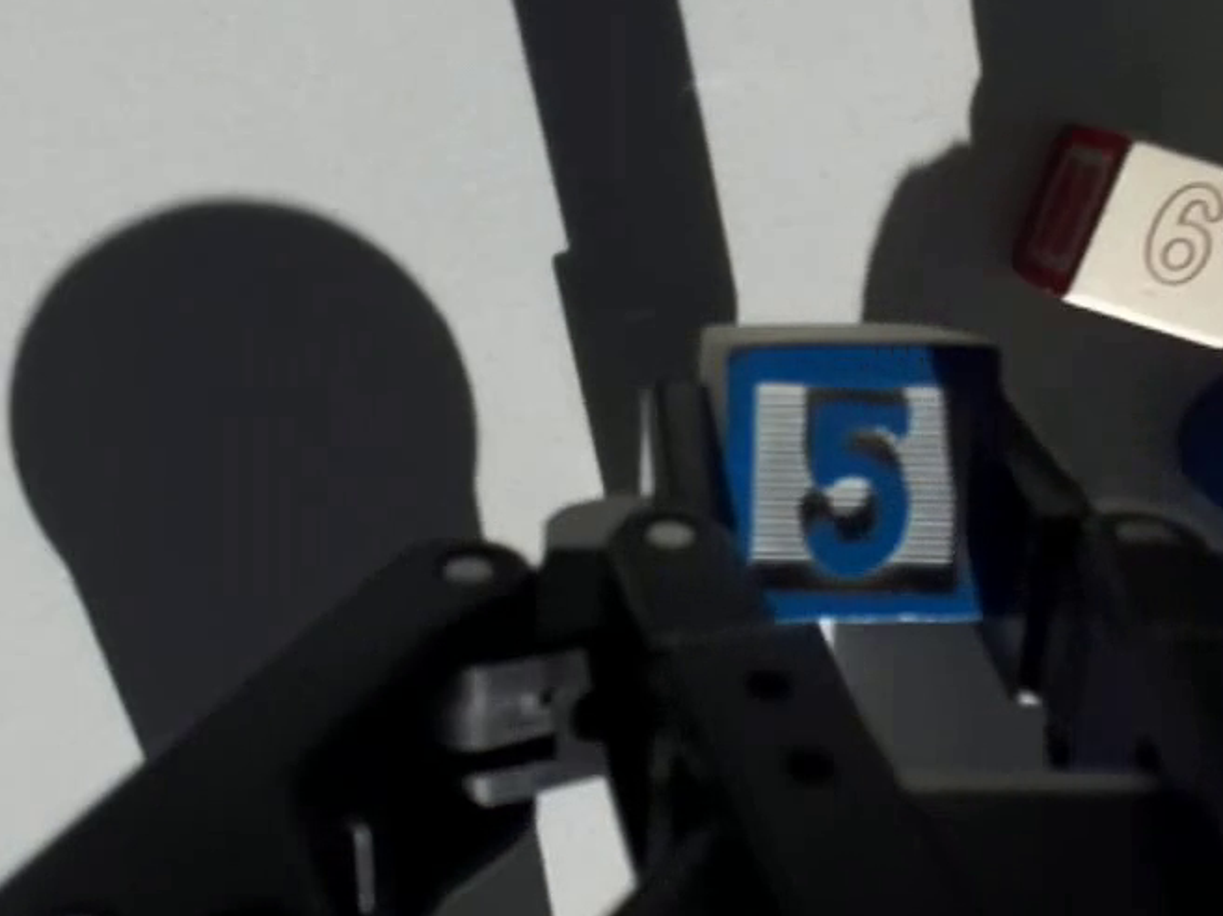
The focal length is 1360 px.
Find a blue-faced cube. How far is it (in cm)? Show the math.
Position in the image: (851, 404)
Endpoints: (849, 326), (849, 619)
Apparent size = 619 - 326 = 293 px
Real size ≈ 3.1 cm
Depth = focal length × real size / apparent size = 1360 × 3.1 / 293 = 14.4 cm
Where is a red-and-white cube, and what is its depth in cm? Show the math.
Position in the image: (1125, 246)
Endpoints: (1117, 317), (1171, 152)
Apparent size = √((1171 - 1117)² + (317 - 152)²) = 174 px
Real size ≈ 2.8 cm
Depth = focal length × real size / apparent size = 1360 × 2.8 / 174 = 21.9 cm
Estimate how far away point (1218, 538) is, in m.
0.274
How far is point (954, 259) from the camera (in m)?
0.257
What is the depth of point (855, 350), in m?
0.146
